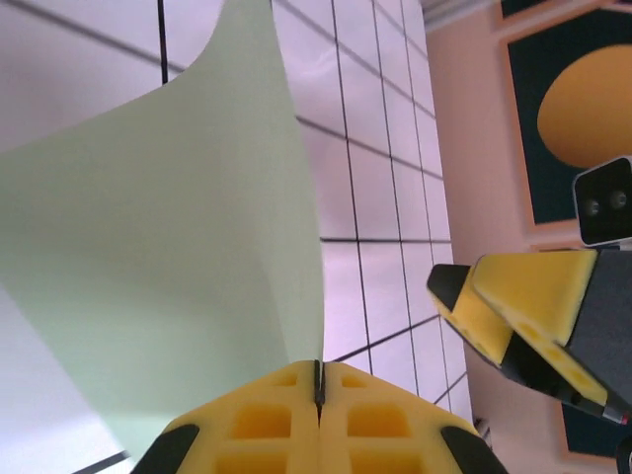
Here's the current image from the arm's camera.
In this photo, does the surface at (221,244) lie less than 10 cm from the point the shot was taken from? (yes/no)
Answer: no
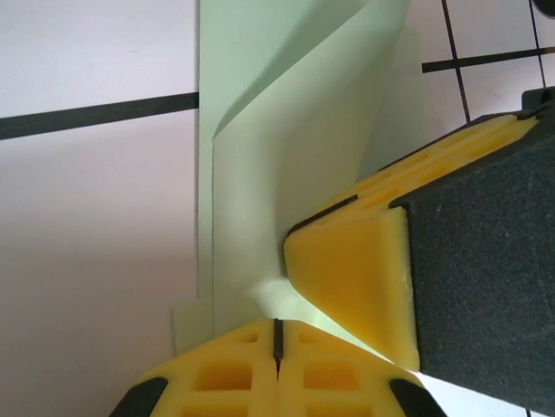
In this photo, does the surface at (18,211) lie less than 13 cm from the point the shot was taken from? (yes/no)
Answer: yes
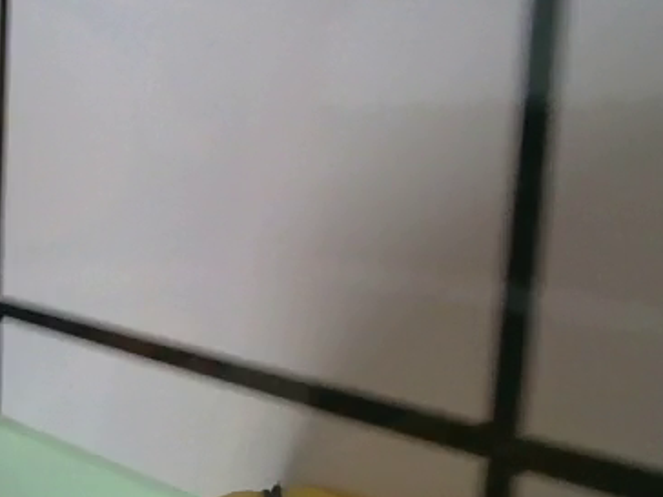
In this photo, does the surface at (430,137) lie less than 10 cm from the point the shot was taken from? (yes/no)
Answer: yes
